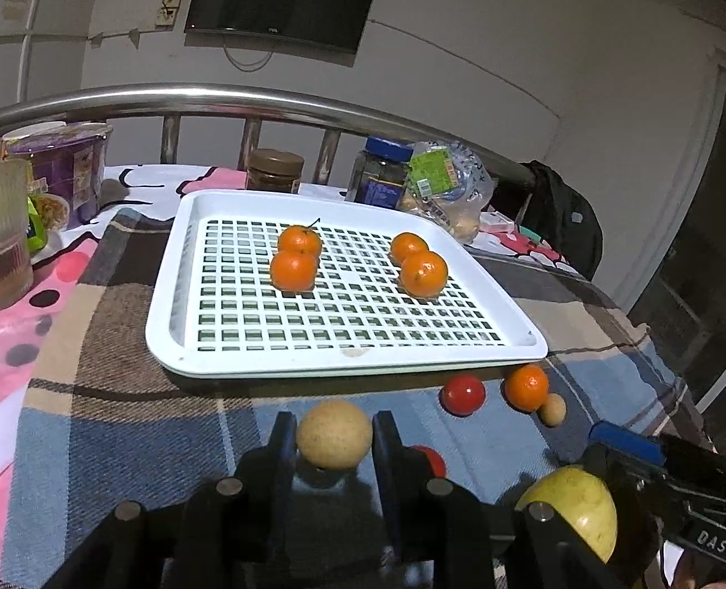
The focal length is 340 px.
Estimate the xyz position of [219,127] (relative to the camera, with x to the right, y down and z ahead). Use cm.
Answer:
(-63.0, -78.6, 133.3)

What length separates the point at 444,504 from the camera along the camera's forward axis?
69mm

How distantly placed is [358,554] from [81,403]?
170 mm

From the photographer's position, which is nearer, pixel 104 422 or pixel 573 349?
pixel 104 422

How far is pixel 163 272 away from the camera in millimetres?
204

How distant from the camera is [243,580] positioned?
0.103 m

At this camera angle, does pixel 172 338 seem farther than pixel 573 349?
No

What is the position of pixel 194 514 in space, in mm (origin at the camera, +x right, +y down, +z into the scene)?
(-38, 49, 59)

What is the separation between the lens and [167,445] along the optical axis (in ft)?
0.469

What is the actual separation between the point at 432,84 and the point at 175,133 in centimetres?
150.1

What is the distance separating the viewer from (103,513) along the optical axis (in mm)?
99

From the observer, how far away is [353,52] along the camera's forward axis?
1.267 m

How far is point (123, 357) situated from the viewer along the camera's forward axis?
0.171m

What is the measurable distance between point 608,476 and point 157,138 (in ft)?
5.733

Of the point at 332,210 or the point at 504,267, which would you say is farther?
the point at 504,267

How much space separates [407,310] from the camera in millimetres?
299

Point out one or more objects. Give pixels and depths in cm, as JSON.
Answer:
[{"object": "white slotted plastic tray", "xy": [338, 360], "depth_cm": 18.6}, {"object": "small round tan fruit", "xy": [334, 433], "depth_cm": 10.3}]

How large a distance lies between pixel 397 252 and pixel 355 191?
0.143m
